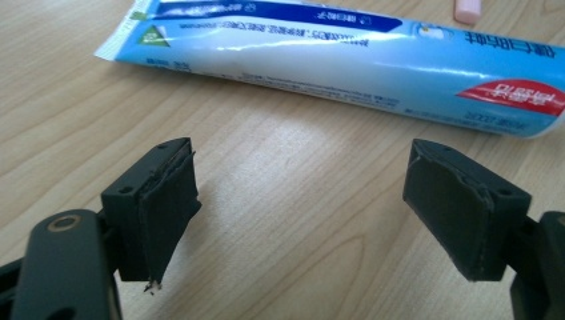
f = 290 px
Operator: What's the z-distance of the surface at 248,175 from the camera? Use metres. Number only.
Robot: 0.12
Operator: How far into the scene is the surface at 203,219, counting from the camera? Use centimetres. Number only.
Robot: 11
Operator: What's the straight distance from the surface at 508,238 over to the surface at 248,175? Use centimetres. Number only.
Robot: 9
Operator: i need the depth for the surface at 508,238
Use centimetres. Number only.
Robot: 7
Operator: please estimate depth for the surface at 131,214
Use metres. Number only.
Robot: 0.07
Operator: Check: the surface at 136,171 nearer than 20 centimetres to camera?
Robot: Yes.
